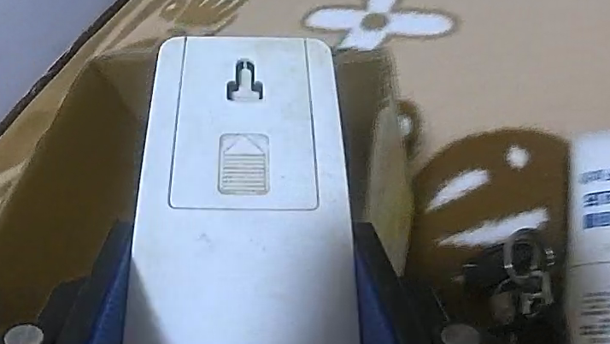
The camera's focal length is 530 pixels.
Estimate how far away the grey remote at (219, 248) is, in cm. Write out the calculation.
Real size ≈ 4.7 cm
Endpoints: (130, 247), (354, 251)
Apparent size = sqrt((354 - 130)^2 + (251 - 247)^2) = 224 px
Distance = focal length * real size / apparent size = 530 * 4.7 / 224 = 11.1 cm
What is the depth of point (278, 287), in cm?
10.3
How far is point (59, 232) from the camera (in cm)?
22.3
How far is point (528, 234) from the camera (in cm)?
21.1
